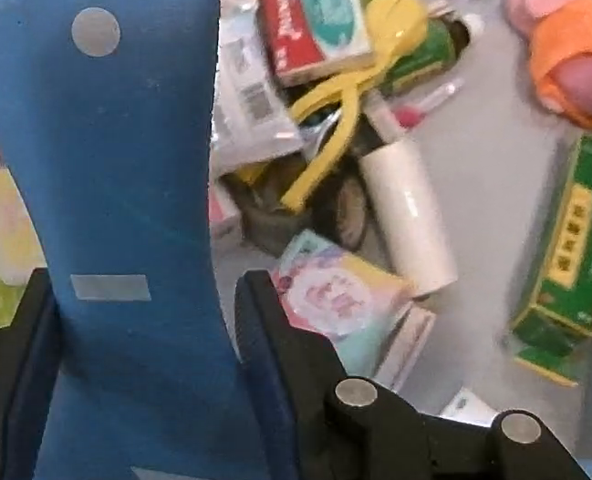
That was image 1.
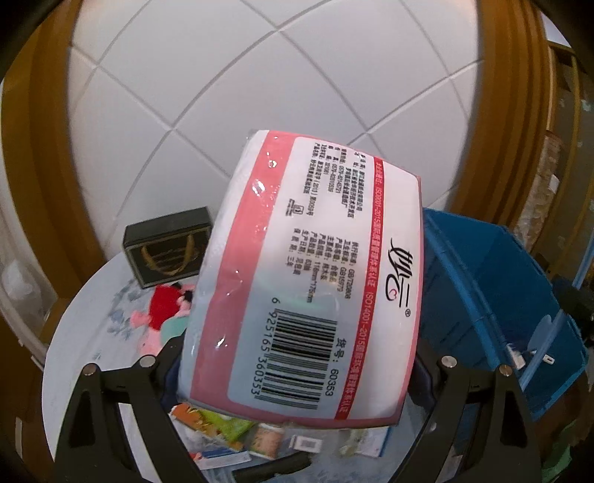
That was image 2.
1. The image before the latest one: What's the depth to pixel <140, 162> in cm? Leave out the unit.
7.7
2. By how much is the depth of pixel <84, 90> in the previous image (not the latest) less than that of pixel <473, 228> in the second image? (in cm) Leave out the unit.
49.8
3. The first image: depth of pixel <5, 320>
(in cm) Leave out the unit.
31.2
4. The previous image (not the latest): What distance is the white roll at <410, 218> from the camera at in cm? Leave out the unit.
36.9
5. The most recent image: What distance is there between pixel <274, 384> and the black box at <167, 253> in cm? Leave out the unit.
64.7
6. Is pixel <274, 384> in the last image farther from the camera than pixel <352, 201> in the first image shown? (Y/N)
N
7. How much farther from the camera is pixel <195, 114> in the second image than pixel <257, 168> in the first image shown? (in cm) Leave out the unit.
16.2
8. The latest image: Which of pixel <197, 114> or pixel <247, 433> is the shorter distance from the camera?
pixel <247, 433>
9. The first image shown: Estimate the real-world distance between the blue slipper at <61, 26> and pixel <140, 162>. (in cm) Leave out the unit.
2.3
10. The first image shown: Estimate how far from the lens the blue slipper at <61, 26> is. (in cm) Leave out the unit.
6.2
